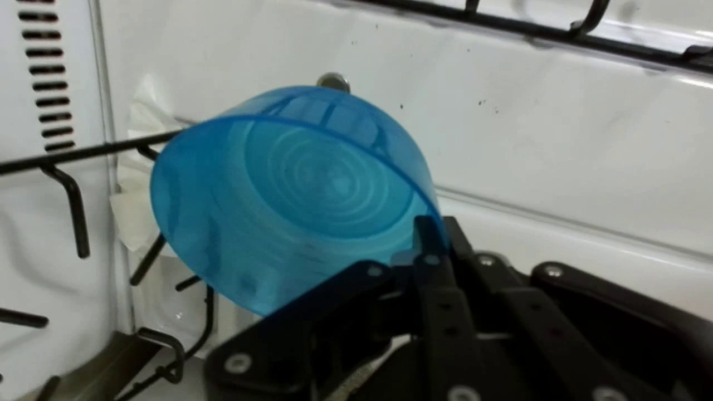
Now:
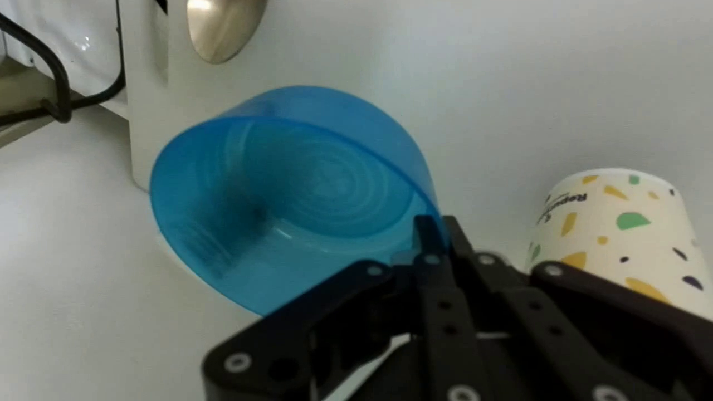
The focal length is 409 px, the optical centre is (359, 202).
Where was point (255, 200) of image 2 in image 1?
moved
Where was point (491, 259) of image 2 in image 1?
on the gripper
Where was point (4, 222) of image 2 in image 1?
out of view
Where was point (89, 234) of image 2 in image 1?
out of view
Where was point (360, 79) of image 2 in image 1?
hidden
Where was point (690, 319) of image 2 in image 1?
on the gripper
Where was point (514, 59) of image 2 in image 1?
hidden
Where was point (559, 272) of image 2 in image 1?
on the gripper
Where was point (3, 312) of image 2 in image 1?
out of view
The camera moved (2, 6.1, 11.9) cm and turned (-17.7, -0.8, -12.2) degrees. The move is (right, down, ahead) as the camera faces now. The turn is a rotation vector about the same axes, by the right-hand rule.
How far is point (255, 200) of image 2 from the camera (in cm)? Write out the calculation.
Match in image 1: it moved, so can't triangulate
Depth by eye ≈ 21.5 cm
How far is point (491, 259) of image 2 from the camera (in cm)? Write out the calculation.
Match in image 1: it moves with the camera, so can't triangulate
Depth by eye ≈ 12.8 cm
